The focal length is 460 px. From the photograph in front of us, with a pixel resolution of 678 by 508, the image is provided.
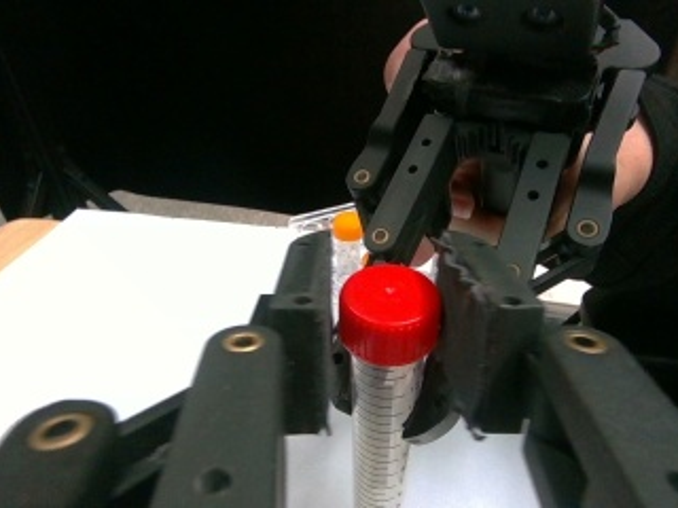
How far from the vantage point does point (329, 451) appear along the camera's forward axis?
0.992 feet

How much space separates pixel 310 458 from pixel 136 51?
1101mm

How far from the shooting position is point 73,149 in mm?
1321

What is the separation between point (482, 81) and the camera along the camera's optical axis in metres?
0.144

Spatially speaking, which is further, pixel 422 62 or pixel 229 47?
pixel 229 47

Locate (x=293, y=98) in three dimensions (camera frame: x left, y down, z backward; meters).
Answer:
(0.106, -0.363, -1.071)

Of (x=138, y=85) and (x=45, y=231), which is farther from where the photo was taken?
(x=138, y=85)

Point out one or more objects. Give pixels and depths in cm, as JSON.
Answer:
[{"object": "bright red cap", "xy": [388, 314], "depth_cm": 8.5}, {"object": "tube", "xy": [382, 422], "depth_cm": 9.9}]

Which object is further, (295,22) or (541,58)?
(295,22)

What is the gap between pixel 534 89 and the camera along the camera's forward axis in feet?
0.451

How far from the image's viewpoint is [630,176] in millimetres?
171

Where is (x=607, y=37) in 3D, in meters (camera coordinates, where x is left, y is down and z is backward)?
(-0.083, -0.067, -0.140)

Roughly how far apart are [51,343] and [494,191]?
37.6 cm

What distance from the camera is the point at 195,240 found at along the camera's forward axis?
0.505 m

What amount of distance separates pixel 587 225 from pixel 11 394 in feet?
1.299

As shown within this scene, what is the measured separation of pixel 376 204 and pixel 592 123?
7.0 centimetres

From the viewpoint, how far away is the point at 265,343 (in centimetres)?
6.6

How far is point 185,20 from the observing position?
1.022 metres
